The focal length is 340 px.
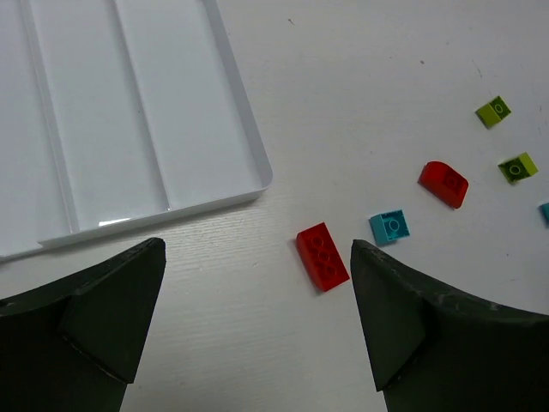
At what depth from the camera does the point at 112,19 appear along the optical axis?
35.7cm

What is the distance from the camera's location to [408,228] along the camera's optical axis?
0.406 m

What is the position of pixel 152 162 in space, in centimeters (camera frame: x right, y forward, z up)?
(-11.4, 33.2, 4.6)

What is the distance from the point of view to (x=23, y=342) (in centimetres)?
6.6

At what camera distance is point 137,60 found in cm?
35.4

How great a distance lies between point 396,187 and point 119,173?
0.316m

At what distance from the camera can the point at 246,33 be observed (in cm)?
40.8

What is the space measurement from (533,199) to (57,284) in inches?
23.39

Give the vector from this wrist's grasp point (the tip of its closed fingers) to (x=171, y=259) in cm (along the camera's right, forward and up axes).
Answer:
(-8.5, 16.7, -3.0)

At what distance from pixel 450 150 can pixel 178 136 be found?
0.362 metres

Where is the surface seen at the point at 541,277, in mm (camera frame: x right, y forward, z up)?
(371, 451, -92)

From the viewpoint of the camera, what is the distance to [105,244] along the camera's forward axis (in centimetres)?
30.2

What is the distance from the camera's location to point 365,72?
45.1 centimetres

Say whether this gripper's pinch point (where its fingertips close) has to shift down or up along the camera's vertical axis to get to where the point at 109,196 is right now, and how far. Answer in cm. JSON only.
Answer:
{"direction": "up", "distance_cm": 2.9}

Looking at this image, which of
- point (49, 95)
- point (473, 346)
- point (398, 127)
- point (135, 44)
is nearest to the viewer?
point (473, 346)

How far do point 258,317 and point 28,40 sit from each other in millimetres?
350

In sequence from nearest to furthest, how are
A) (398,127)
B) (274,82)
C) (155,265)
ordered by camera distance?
1. (155,265)
2. (274,82)
3. (398,127)

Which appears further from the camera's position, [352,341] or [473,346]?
[352,341]

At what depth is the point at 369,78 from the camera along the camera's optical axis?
1.474 feet

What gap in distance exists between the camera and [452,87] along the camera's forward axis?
49.5 cm

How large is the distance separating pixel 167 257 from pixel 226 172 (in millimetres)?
105

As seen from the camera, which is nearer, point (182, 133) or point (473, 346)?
point (473, 346)

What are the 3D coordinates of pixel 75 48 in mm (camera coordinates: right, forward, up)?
(-195, 337, 163)

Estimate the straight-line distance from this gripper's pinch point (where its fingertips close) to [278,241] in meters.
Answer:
0.204

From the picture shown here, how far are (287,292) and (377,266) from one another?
240 millimetres

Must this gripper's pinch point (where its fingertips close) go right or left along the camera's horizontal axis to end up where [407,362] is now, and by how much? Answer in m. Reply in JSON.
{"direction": "right", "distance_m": 0.042}

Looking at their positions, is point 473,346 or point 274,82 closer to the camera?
point 473,346
